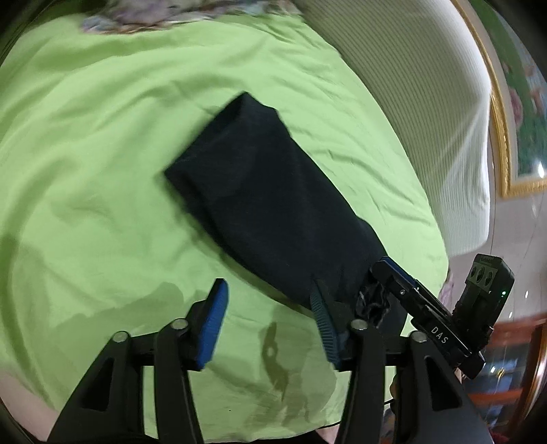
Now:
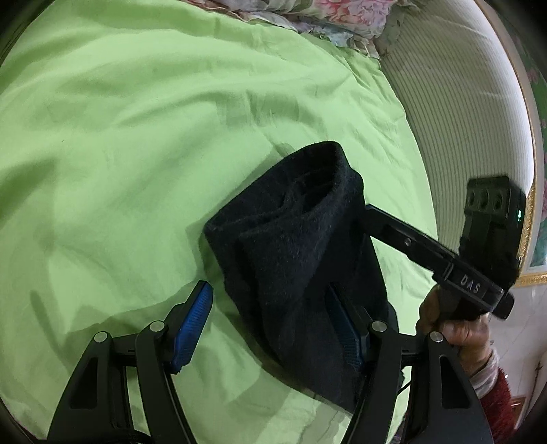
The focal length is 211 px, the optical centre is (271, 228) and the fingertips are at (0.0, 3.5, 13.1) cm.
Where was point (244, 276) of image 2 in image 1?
[194, 195]
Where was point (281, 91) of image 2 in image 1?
[198, 72]
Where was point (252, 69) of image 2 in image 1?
[176, 63]
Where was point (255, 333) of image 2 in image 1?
[216, 238]
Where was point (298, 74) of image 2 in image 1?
[214, 53]
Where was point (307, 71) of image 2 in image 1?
[223, 48]
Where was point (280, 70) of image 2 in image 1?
[198, 55]
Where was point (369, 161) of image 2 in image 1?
[304, 101]
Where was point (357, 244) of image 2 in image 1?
[288, 161]
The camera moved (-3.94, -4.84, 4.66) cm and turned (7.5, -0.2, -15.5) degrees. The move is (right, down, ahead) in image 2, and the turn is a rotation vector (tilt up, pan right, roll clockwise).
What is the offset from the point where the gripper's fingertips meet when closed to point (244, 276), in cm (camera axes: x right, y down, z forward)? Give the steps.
Match in image 1: (194, 195)
Lens distortion: too large to triangulate
Estimated depth ~ 11.6 cm
Right of the camera = (x - centre x) * depth / focal length = (244 - 271) * 11.6 / 211 = -1.5 cm
Down from the camera = (y - centre y) * depth / focal length = (276 - 228) * 11.6 / 211 = 2.6 cm
From the fingertips = (right, down, depth) - fingertips = (-1.5, 2.6, 11.6) - (0.0, 3.5, 13.1) = (-1.5, -0.9, -1.5) cm
Between the fingers? maybe
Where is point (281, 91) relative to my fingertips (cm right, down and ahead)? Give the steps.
Match in image 1: (198, 72)
Lens distortion: too large to triangulate
Estimated depth ~ 15.7 cm
Right of the camera ~ 0.9 cm
Down from the camera ~ -12.1 cm
From the fingertips = (right, down, depth) - fingertips = (0.9, -12.1, 15.7) - (0.0, 3.5, 13.1) = (0.9, -15.6, 2.6) cm
Between the fingers? no
